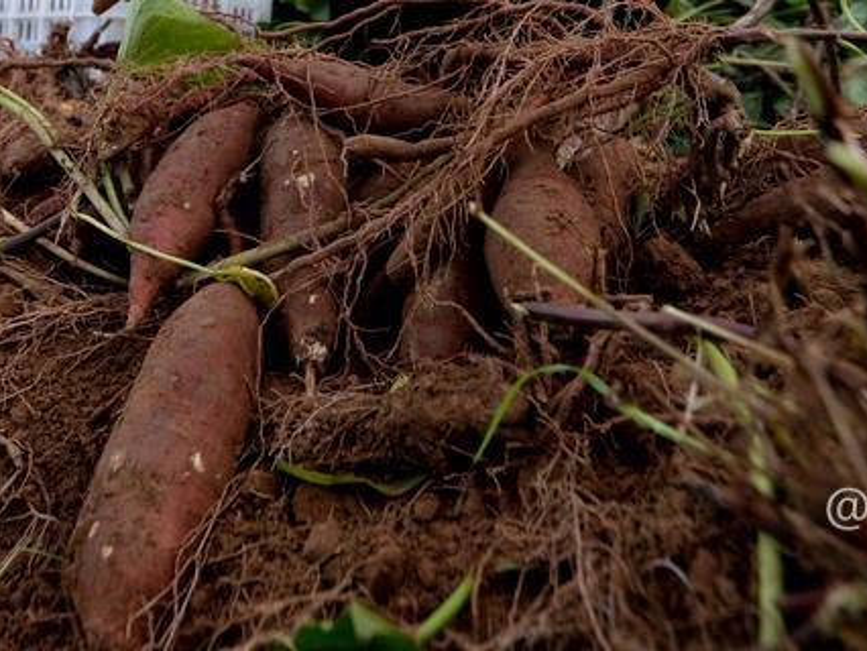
The scene depth at pixel 222,228 is 76.8 cm.
The estimated depth of the sweet potato at pixel 300,210 from the camera is 73.9 cm.
Pixel 517,475 appears at a camera distance of 57.3 cm.
Seen from the camera, pixel 55,304 lies at a depth of 76.6 cm.
In this image, the depth of pixel 283,210 is roughly 74.5 cm.
The sweet potato at pixel 300,210 lies at a distance from pixel 517,475 of about 24.5 cm.
